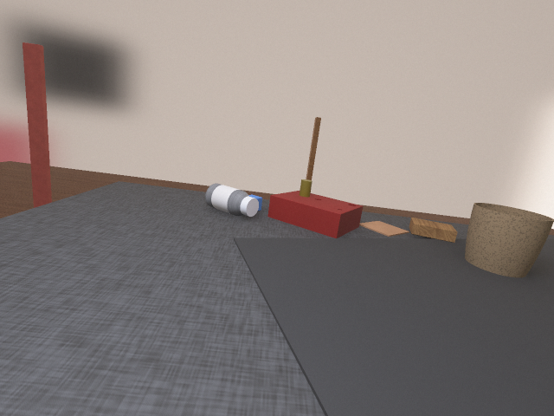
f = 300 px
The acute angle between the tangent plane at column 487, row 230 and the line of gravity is 4°.
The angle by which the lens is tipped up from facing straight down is 76°.
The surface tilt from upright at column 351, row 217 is 0°.
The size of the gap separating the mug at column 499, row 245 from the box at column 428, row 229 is 23 mm.
